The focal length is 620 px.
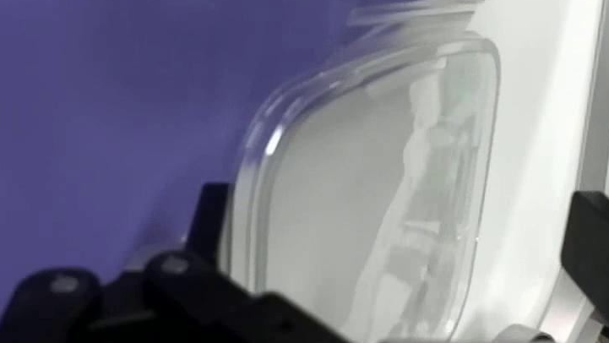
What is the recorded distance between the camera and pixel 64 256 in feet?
0.537

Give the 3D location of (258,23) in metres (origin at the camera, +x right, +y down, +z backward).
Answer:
(-0.015, -0.048, -0.198)

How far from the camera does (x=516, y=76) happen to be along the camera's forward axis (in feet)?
1.141

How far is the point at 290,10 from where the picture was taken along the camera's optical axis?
20.7 centimetres

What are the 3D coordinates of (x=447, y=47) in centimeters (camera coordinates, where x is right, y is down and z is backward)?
(6.6, -5.7, -28.7)

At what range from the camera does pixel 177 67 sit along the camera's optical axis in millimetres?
178

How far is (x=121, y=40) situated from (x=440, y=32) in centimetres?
16.4

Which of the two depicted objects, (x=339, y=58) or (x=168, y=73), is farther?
(x=339, y=58)

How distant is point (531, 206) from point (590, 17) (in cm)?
13.4

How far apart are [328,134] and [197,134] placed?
2.48 inches

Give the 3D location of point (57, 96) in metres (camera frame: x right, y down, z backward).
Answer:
(-0.062, -0.019, -0.153)

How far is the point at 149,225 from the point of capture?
0.596 ft

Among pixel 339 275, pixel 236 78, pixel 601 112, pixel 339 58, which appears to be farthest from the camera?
pixel 601 112

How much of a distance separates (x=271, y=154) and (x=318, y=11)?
0.175ft

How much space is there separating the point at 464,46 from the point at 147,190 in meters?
0.184

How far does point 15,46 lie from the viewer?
143mm

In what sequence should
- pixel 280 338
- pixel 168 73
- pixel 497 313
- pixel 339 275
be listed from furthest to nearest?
pixel 497 313, pixel 339 275, pixel 168 73, pixel 280 338

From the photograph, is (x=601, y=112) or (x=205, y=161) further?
(x=601, y=112)

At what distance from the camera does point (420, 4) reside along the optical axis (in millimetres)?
262

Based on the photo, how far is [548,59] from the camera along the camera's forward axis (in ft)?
1.230

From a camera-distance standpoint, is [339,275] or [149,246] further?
[339,275]

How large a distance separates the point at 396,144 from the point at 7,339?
7.86 inches

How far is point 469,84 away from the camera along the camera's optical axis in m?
0.309
